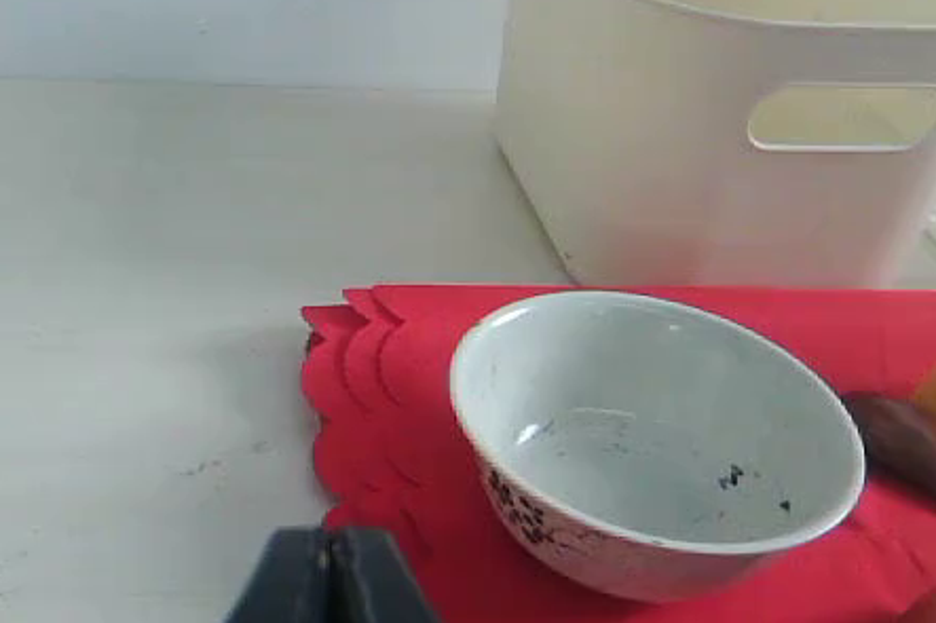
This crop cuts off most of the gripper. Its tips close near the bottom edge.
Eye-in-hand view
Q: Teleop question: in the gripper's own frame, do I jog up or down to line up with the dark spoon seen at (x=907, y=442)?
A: down
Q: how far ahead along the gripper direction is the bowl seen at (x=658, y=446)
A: 9.1 inches
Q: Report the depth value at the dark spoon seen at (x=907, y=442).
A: 14.8 inches
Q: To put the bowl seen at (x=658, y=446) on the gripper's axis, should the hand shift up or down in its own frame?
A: down
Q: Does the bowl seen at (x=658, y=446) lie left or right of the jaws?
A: right
